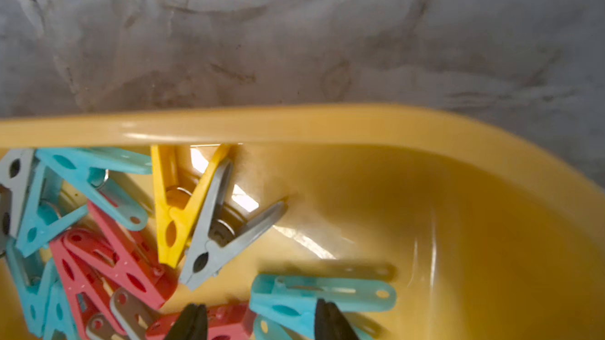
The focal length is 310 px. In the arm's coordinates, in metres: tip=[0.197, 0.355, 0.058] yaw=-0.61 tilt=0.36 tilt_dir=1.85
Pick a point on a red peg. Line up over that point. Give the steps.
Red peg: at (223, 327)
Spot straight below the gripper: (289, 250)
Offset right in the picture ≈ -0.026 m
Offset up in the picture ≈ -0.033 m
Picture right, in the arm's axes = (cos(yaw), sin(yaw)) = (cos(-0.61), sin(-0.61)) = (0.820, -0.573)
Picture up, in the arm's axes = (-sin(yaw), cos(yaw)) = (0.573, 0.820)
Move = offset right × picture right + offset up × picture up = -0.026 × (0.820, -0.573) + (-0.033) × (0.573, 0.820) = (-0.040, -0.012) m
Goal = tip + move = (0.197, 0.355) + (-0.040, -0.012) = (0.157, 0.343) m
Distance to move = √((-0.040)² + (-0.012)²) = 0.042 m
Lined up before the move (within 0.02 m)? 0.042 ≥ 0.02, so no
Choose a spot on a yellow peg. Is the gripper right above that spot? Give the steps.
Yellow peg: at (174, 213)
Spot straight below the gripper: (289, 250)
Offset right in the picture ≈ -0.044 m
Offset up in the picture ≈ 0.016 m
Picture right, in the arm's axes = (cos(yaw), sin(yaw)) = (cos(-0.61), sin(-0.61)) = (0.820, -0.573)
Picture up, in the arm's axes = (-sin(yaw), cos(yaw)) = (0.573, 0.820)
Move = offset right × picture right + offset up × picture up = -0.044 × (0.820, -0.573) + 0.016 × (0.573, 0.820) = (-0.027, 0.038) m
Goal = tip + move = (0.197, 0.355) + (-0.027, 0.038) = (0.170, 0.393) m
Distance to move = √((-0.027)² + 0.038²) = 0.047 m
Lined up (within 0.02 m)? 0.047 ≥ 0.02, so no
